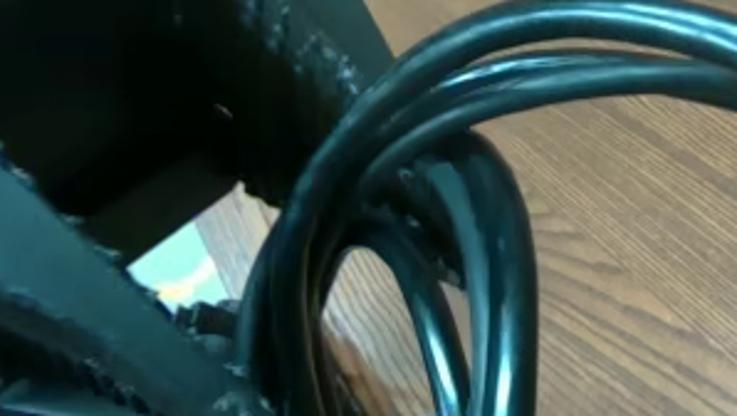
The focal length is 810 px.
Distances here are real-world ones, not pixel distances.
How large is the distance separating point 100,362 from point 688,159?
1.613ft

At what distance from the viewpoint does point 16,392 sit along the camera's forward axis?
0.137 metres

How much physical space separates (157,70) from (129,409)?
0.061 meters

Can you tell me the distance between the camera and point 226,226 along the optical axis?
2.856 ft

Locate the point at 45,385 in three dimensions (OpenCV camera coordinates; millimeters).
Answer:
(-49, 27, 135)

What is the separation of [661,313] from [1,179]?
0.447m

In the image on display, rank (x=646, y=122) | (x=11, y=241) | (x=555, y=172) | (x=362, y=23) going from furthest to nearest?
(x=555, y=172)
(x=646, y=122)
(x=362, y=23)
(x=11, y=241)

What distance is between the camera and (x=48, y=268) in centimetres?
10.3

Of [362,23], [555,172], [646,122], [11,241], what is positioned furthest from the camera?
[555,172]

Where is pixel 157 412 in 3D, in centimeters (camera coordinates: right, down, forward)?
(-2.8, 2.8, 11.6)

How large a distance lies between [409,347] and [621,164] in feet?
0.688

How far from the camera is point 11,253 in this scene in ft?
0.335

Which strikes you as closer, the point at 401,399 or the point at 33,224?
the point at 33,224

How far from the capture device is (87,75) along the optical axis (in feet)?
0.461

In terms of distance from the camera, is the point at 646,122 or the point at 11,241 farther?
the point at 646,122

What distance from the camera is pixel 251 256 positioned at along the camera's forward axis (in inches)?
31.98

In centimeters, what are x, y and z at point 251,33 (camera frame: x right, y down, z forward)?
(-1.9, -3.0, 14.3)

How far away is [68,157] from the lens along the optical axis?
14.9 cm

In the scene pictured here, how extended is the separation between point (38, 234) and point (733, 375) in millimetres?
422

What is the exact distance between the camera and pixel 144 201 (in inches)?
6.51

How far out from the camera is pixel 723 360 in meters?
0.441

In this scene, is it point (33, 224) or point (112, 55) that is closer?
point (33, 224)
